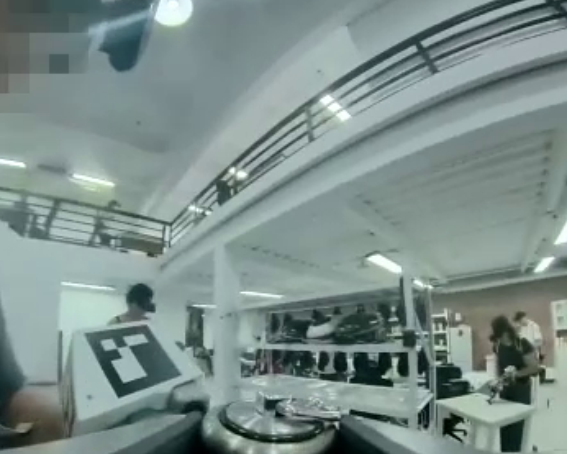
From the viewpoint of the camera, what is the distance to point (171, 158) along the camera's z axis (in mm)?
5016

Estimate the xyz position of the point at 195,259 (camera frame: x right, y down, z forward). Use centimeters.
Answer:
(-132.2, 45.9, 360.0)

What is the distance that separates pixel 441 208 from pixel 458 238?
1.16m

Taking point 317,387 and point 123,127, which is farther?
point 123,127

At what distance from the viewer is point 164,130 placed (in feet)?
14.28

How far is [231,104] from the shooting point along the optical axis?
3.99 meters

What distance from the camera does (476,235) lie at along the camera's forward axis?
331.2 cm

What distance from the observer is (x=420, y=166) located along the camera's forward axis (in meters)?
1.70

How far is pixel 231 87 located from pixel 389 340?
393.5 centimetres

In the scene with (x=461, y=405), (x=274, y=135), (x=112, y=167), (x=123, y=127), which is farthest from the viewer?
(x=112, y=167)

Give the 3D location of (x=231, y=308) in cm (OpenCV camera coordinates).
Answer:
(-60.7, 94.1, 273.9)

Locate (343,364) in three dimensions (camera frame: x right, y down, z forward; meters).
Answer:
(0.619, 1.342, 2.177)

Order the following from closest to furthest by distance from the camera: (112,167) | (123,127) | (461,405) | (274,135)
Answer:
(461,405) → (274,135) → (123,127) → (112,167)

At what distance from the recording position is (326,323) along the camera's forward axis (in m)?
1.90

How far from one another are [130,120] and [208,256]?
2937 mm

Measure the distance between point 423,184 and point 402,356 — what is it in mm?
1647

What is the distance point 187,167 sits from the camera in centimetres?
534.7

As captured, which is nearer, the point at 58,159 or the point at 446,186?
the point at 446,186

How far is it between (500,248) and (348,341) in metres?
3.98

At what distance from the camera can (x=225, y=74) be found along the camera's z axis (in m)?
3.50

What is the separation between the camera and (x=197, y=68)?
336.0 cm

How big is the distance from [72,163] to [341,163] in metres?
5.72

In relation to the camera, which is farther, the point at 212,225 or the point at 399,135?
the point at 212,225
